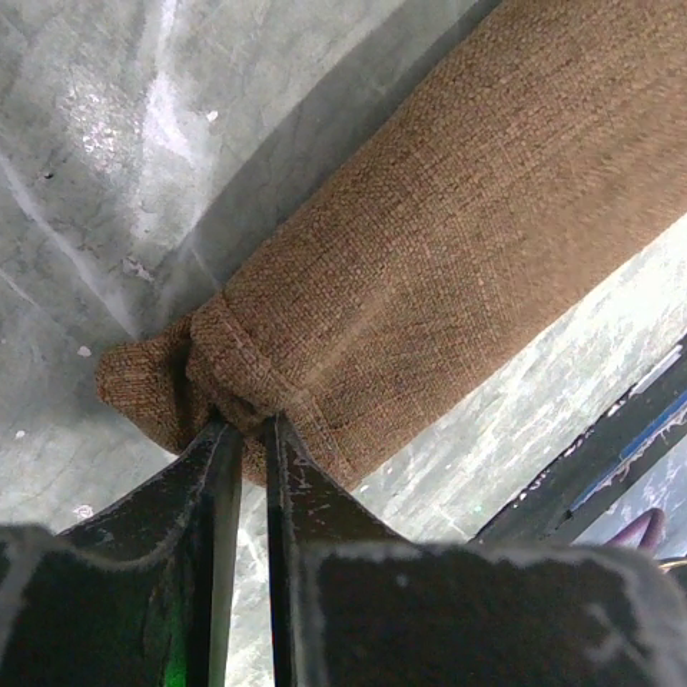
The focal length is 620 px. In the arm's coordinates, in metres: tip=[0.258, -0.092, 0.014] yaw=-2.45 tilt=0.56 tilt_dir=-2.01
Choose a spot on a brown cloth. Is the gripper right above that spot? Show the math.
Brown cloth: pixel (603, 108)
Where the gripper would land: (236, 397)
Gap right in the image ~ 0.072 m
Gap up in the image ~ 0.068 m
Image right, in the arm's axes = (cos(yaw), sin(yaw)) = (cos(-2.45), sin(-2.45)) = (-0.770, -0.638)
Image up, in the arm's axes = (-sin(yaw), cos(yaw)) = (0.638, -0.770)
Move = gap right * image right + gap up * image up = 0.072 * (-0.770, -0.638) + 0.068 * (0.638, -0.770) = (-0.012, -0.098) m
New position = tip + move = (0.258, -0.092) + (-0.012, -0.098) = (0.246, -0.190) m
Distance to move = sqrt((-0.012)**2 + (-0.098)**2) = 0.099 m
Lined up (within 0.02 m)? 0.099 >= 0.02, so no
